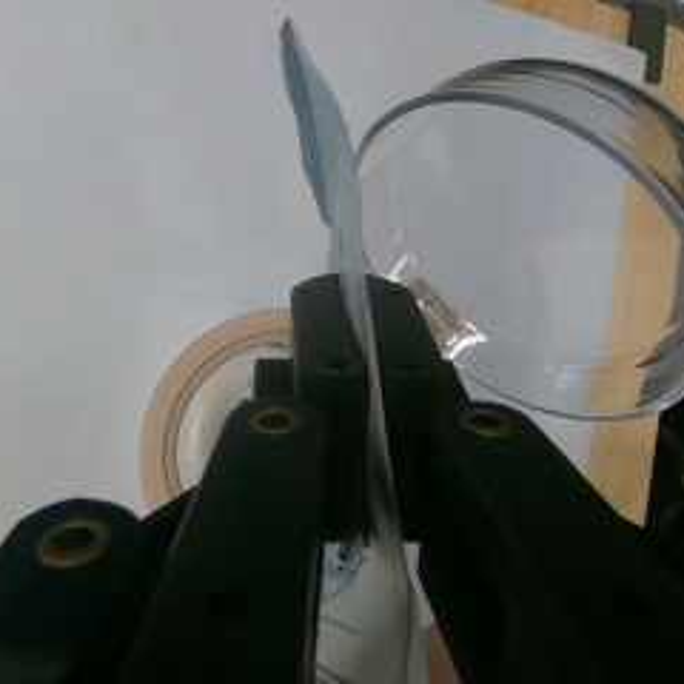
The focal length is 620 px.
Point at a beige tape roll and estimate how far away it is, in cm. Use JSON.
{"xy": [223, 351], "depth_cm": 16.9}
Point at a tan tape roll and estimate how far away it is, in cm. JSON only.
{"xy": [260, 329], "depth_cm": 17.0}
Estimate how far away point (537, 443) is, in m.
0.074
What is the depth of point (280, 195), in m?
0.275
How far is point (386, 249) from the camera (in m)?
0.151
